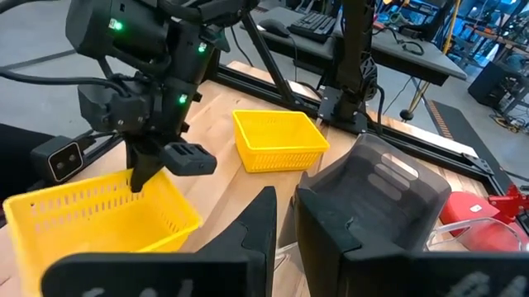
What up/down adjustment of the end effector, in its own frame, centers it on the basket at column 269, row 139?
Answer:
11.1 cm down
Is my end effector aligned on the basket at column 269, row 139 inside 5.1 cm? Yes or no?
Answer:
No
